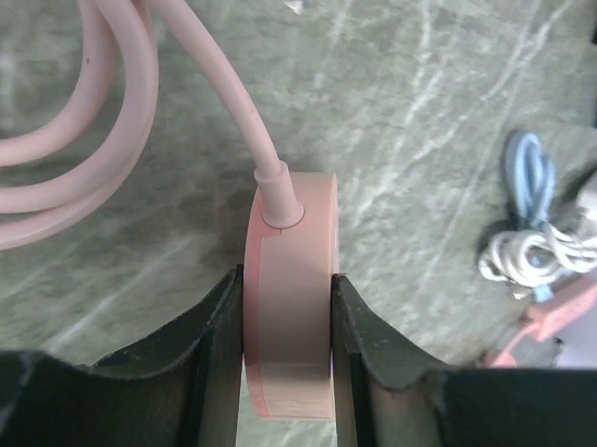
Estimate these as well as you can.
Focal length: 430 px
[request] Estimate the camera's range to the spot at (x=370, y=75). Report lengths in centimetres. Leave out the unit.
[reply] 22.5
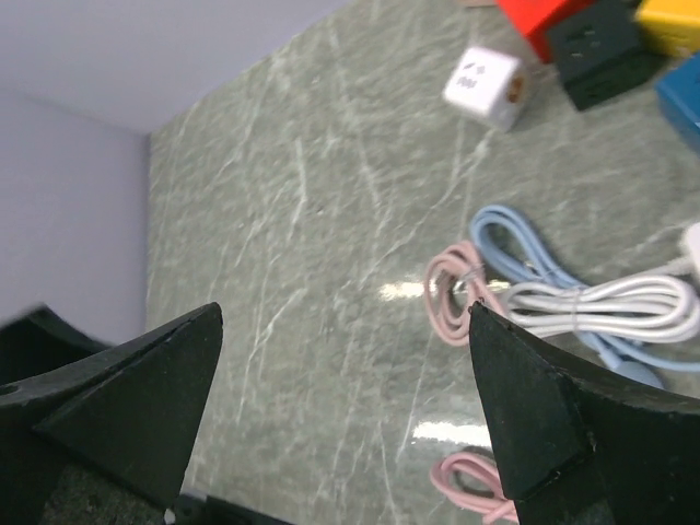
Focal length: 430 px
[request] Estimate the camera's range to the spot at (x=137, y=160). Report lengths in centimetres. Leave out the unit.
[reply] 96.5
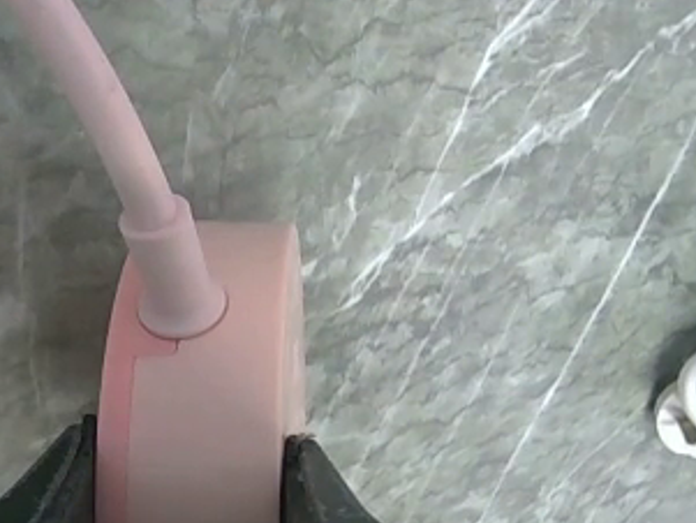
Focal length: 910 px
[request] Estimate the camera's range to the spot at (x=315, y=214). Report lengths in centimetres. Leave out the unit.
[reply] 23.3
